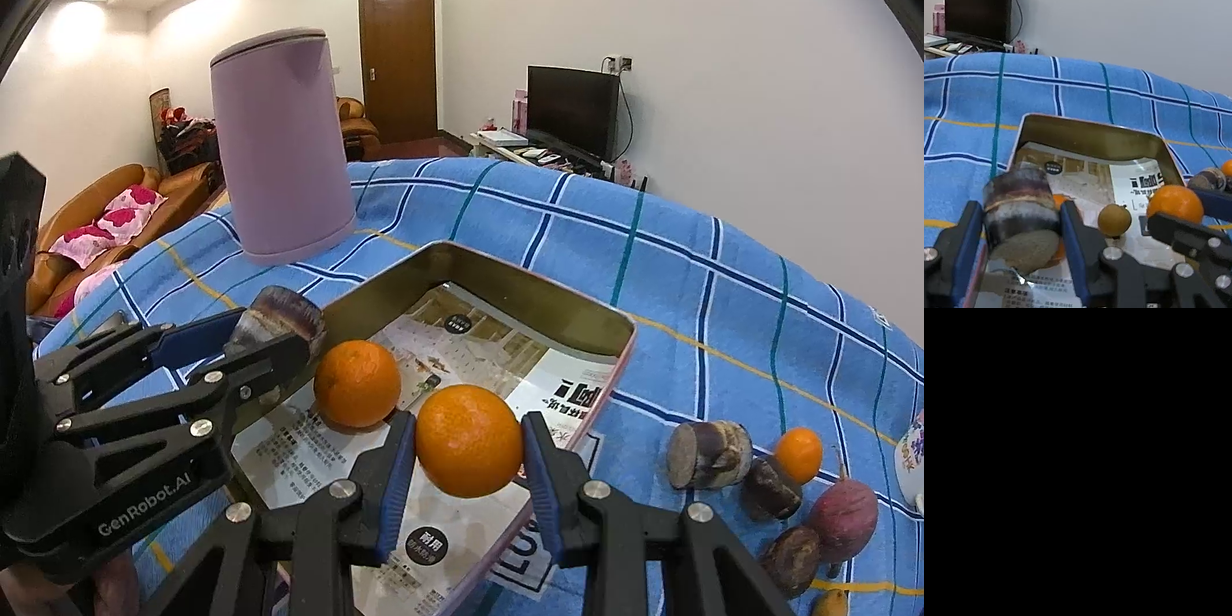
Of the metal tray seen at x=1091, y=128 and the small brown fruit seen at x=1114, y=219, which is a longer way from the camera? metal tray
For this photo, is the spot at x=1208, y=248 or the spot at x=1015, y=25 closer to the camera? spot at x=1208, y=248
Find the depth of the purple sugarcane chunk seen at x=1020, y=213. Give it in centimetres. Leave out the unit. 10.3
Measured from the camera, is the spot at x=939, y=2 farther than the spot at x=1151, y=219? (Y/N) Y
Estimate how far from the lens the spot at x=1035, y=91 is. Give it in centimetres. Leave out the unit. 32.1
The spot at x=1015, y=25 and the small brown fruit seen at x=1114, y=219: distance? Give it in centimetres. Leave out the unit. 176.5
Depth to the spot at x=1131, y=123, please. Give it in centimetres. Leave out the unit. 35.6
